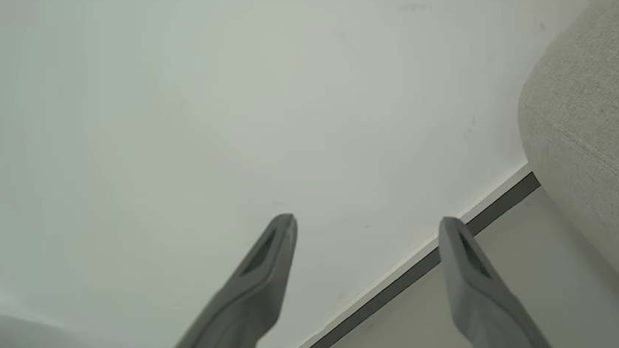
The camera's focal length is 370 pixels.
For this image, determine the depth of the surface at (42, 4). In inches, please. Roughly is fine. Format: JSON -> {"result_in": 24}
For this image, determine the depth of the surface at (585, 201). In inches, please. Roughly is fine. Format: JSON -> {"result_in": 11}
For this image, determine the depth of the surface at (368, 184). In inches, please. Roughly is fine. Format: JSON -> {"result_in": 28}
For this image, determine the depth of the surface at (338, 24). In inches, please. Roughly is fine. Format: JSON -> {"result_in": 23}
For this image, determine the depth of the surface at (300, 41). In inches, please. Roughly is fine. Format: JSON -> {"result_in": 24}
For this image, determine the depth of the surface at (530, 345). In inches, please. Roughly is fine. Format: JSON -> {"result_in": 2}
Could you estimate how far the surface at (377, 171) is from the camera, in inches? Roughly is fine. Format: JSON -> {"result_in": 28}
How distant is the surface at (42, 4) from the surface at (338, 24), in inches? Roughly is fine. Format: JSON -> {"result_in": 18}
